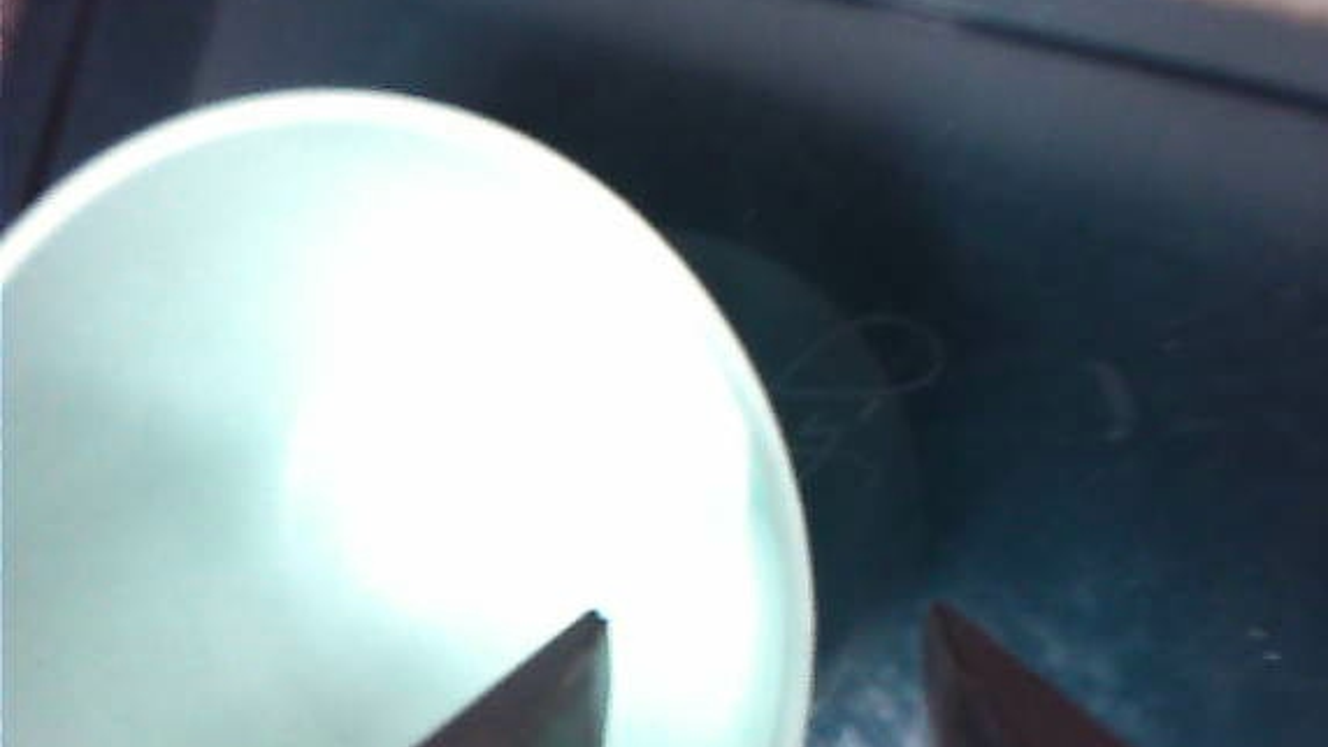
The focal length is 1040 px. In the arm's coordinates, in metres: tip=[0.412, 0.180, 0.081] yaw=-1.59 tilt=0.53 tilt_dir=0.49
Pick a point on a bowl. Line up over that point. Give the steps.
Bowl: pixel (351, 537)
Going straight down, the gripper lands at: (769, 642)
Gap right in the picture ≈ -0.081 m
Gap up in the picture ≈ 0.008 m
Picture right, in the arm's axes = (cos(yaw), sin(yaw)) = (cos(-1.59), sin(-1.59)) = (-0.019, -1.000)
Picture up, in the arm's axes = (-sin(yaw), cos(yaw)) = (1.000, -0.019)
Move = gap right × picture right + gap up × picture up = -0.081 × (-0.019, -1.000) + 0.008 × (1.000, -0.019) = (0.010, 0.081) m
New position = tip + move = (0.412, 0.180) + (0.010, 0.081) = (0.422, 0.261) m
Length of the move = √(0.010² + 0.081²) = 0.082 m
Lined up before the move (within 0.02 m)? 0.082 ≥ 0.02, so no
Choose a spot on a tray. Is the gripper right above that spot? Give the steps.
Tray: pixel (1115, 372)
Going straight down, the gripper lands at: (769, 642)
Gap right in the picture ≈ 0.041 m
Gap up in the picture ≈ 0.036 m
Picture right, in the arm's axes = (cos(yaw), sin(yaw)) = (cos(-1.59), sin(-1.59)) = (-0.019, -1.000)
Picture up, in the arm's axes = (-sin(yaw), cos(yaw)) = (1.000, -0.019)
Move = gap right × picture right + gap up × picture up = 0.041 × (-0.019, -1.000) + 0.036 × (1.000, -0.019) = (0.035, -0.042) m
New position = tip + move = (0.412, 0.180) + (0.035, -0.042) = (0.447, 0.138) m
Length of the move = √(0.035² + (-0.042)²) = 0.055 m
Lined up (within 0.02 m)? 0.055 ≥ 0.02, so no
